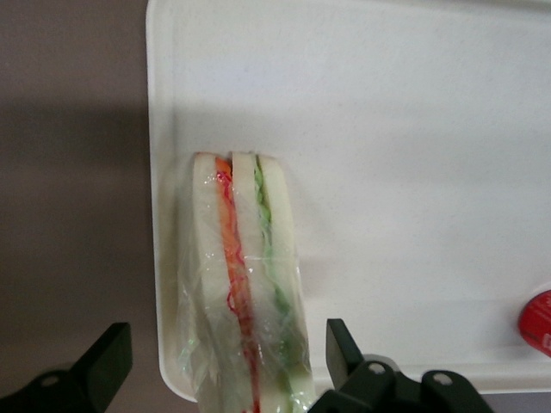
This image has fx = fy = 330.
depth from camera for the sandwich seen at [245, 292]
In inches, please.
approximately 6 inches
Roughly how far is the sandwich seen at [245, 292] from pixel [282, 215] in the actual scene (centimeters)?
approximately 5 centimeters
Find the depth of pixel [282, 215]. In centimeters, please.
approximately 17 centimeters
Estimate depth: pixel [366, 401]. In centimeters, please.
approximately 9 centimeters
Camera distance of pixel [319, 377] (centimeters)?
approximately 25 centimeters
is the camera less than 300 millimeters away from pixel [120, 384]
yes
